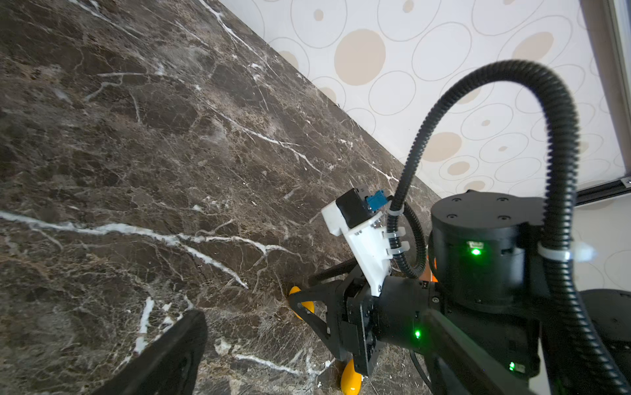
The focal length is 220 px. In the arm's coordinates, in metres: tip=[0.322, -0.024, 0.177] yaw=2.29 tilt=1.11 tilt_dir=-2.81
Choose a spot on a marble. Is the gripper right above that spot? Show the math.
Marble: at (178, 155)
Going straight down, the gripper lands at: (200, 329)
Error right in the picture ≈ -0.063 m
Error up in the picture ≈ 0.164 m
Picture right, in the arm's axes = (cos(yaw), sin(yaw)) = (cos(2.29), sin(2.29)) = (-0.659, 0.752)
Picture up, in the arm's axes = (-sin(yaw), cos(yaw)) = (-0.752, -0.659)
Move = error right × picture right + error up × picture up = -0.063 × (-0.659, 0.752) + 0.164 × (-0.752, -0.659) = (-0.082, -0.155) m
Target = tip + move = (0.322, -0.024) + (-0.082, -0.155) = (0.240, -0.179) m
Length of the move = √((-0.082)² + (-0.155)²) = 0.175 m
Lined up (within 0.02 m)? 0.175 ≥ 0.02, so no
